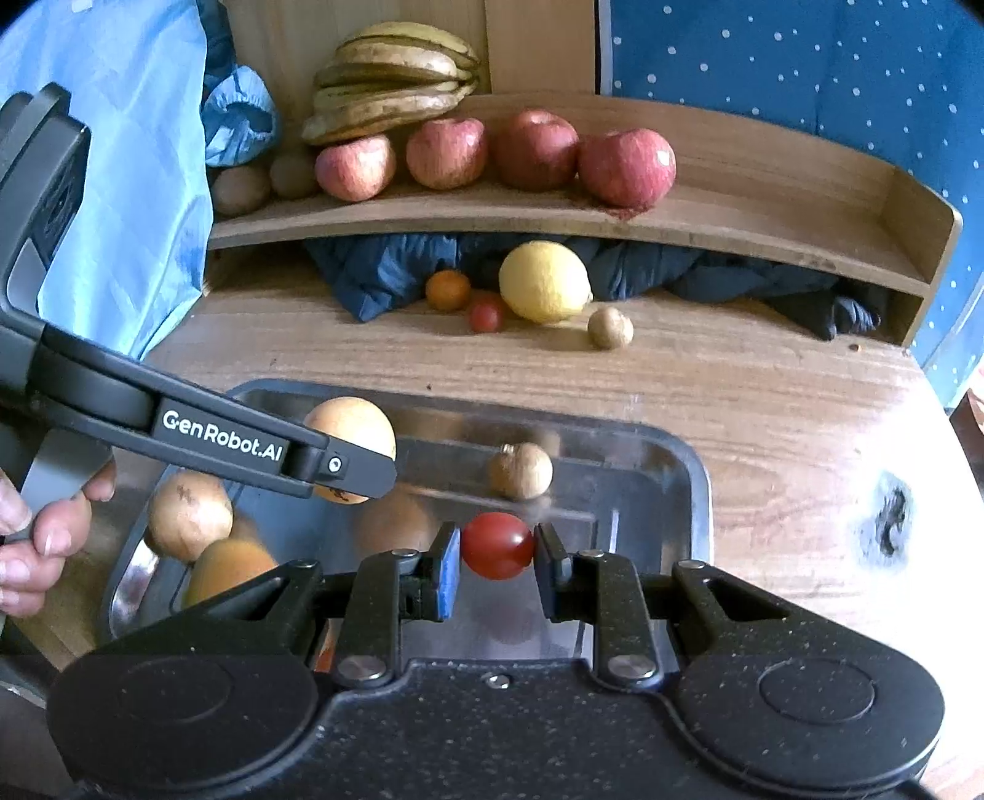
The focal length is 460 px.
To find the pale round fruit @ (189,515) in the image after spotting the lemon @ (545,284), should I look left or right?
left
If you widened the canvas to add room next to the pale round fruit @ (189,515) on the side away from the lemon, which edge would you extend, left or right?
left
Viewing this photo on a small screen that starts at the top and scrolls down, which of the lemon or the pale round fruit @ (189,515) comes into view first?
the lemon
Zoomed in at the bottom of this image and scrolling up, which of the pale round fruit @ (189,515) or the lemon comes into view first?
the pale round fruit
